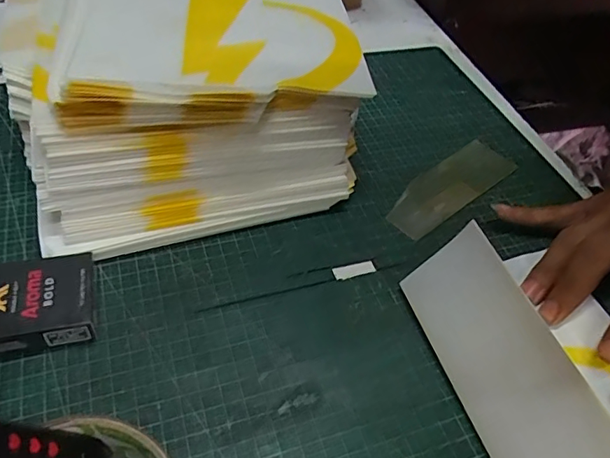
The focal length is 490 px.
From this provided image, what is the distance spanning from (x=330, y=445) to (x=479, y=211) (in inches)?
7.77

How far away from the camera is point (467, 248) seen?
10.62 inches

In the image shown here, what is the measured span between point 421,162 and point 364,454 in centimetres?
22.5

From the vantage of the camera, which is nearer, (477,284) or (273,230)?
(477,284)

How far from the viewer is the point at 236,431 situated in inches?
9.25

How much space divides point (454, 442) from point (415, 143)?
0.762ft

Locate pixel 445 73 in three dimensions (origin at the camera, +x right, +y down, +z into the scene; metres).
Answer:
(0.135, -0.150, 0.475)

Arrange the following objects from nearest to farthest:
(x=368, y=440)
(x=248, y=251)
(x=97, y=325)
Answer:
(x=368, y=440), (x=97, y=325), (x=248, y=251)

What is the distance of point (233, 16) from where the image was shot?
0.344 m

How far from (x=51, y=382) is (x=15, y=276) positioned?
2.29 inches

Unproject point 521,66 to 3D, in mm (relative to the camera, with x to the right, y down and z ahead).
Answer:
(635, -477, 1449)

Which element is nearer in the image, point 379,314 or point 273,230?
point 379,314

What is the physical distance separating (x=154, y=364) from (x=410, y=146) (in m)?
0.253

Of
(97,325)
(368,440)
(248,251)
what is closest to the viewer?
(368,440)

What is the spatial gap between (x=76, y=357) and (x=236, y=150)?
5.53 inches

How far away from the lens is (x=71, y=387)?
241mm

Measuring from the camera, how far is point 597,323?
0.290 meters

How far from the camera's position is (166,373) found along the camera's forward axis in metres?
0.250

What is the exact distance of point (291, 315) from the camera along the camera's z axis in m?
0.280

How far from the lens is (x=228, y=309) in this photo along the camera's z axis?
0.910 ft

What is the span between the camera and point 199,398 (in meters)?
0.243

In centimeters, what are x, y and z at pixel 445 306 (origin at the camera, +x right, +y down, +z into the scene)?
(7.8, 4.3, 27.4)

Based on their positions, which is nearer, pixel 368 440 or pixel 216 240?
pixel 368 440
